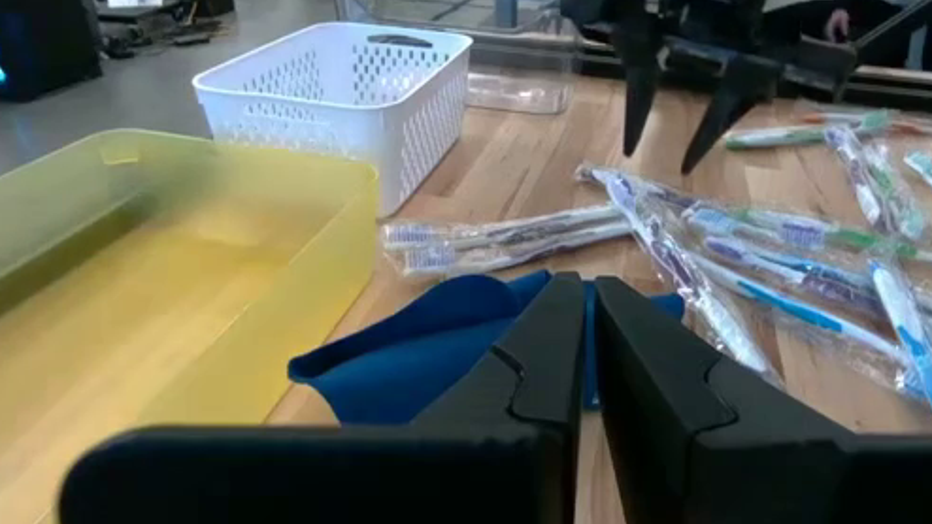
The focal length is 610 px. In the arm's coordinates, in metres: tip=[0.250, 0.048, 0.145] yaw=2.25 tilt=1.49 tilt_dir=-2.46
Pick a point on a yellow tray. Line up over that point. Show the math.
Yellow tray: pixel (155, 261)
Where the gripper would land: below the image
Offset right in the image ≈ -0.241 m
Offset up in the image ≈ 0.235 m
Image right, in the arm's axes = (cos(yaw), sin(yaw)) = (cos(2.25), sin(2.25)) = (-0.628, 0.778)
Image up, in the arm's axes = (-sin(yaw), cos(yaw)) = (-0.778, -0.628)
Move = offset right × image right + offset up × image up = -0.241 × (-0.628, 0.778) + 0.235 × (-0.778, -0.628) = (-0.031, -0.335) m
New position = tip + move = (0.250, 0.048) + (-0.031, -0.335) = (0.219, -0.287) m
Length of the move = √((-0.031)² + (-0.335)²) = 0.336 m
Lined up before moving (within 0.02 m)? 0.336 ≥ 0.02, so no
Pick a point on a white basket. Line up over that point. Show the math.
White basket: pixel (331, 114)
Where the gripper would land: below the image
Offset right in the image ≈ -0.141 m
Offset up in the image ≈ 0.291 m
Image right, in the arm's axes = (cos(yaw), sin(yaw)) = (cos(2.25), sin(2.25)) = (-0.628, 0.778)
Image up, in the arm's axes = (-sin(yaw), cos(yaw)) = (-0.778, -0.628)
Move = offset right × image right + offset up × image up = -0.141 × (-0.628, 0.778) + 0.291 × (-0.778, -0.628) = (-0.138, -0.292) m
New position = tip + move = (0.250, 0.048) + (-0.138, -0.292) = (0.112, -0.244) m
Length of the move = √((-0.138)² + (-0.292)²) = 0.323 m
Lined up before moving (within 0.02 m)? 0.323 ≥ 0.02, so no
